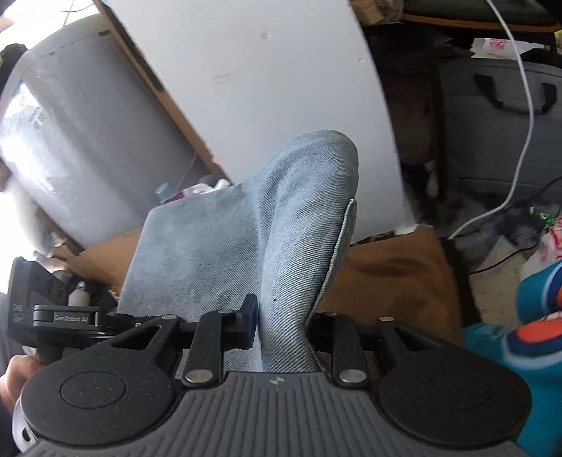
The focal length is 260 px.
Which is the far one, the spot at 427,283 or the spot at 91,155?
The spot at 91,155.
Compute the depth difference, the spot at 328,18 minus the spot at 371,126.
Around -0.091 m.
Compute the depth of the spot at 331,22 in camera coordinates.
Around 0.206 m.
